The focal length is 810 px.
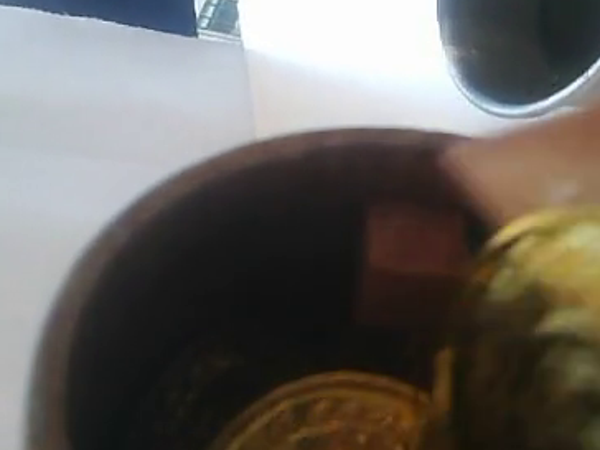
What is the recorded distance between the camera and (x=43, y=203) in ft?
1.97

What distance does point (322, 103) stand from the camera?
594 millimetres

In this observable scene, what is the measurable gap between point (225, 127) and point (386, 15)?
0.731 feet

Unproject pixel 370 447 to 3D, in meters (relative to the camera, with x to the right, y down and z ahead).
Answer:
(0.008, 0.025, 0.090)

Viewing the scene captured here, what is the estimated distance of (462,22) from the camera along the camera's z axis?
228 millimetres

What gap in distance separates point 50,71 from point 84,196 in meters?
0.11

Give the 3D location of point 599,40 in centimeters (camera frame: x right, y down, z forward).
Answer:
(8.7, -5.4, 23.3)

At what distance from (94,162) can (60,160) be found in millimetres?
25

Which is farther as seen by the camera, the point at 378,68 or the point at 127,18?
the point at 127,18

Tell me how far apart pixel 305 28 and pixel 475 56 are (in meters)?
0.42

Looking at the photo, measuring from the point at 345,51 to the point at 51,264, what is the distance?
0.25 metres

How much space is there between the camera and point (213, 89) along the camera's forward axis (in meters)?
0.71

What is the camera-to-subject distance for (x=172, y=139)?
2.201ft

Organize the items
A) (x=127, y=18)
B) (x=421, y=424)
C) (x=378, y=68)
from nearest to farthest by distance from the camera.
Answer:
(x=421, y=424) → (x=378, y=68) → (x=127, y=18)

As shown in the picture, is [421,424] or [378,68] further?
[378,68]

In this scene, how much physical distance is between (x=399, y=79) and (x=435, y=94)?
0.141 feet

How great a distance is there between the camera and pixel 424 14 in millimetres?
475

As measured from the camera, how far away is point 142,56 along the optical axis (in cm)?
69.5

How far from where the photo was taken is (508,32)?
231mm

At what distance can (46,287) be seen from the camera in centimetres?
57.4

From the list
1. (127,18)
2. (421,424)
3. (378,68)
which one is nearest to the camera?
(421,424)

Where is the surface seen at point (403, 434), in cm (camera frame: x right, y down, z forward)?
(1.2, 2.4, 9.0)
